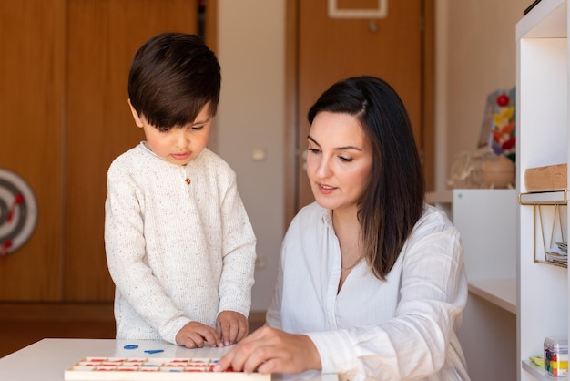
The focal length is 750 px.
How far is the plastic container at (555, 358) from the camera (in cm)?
139.1
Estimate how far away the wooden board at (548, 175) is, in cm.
142.1
